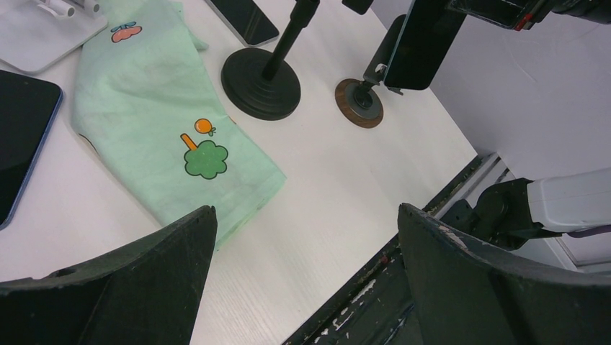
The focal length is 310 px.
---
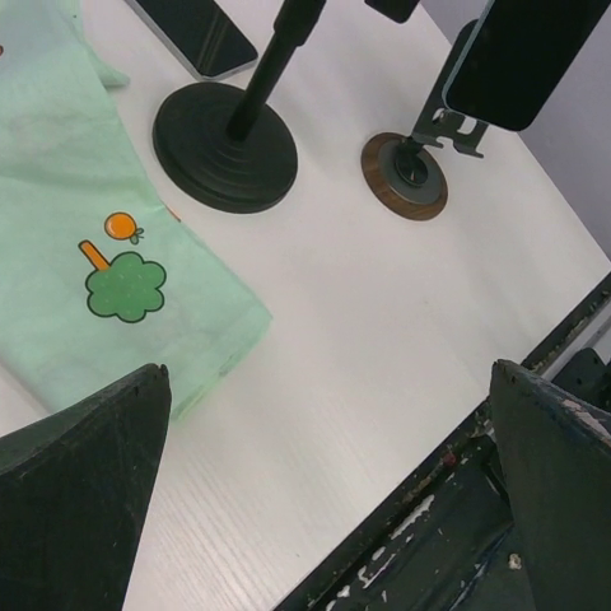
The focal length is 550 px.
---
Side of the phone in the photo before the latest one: left.
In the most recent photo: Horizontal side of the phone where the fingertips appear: right
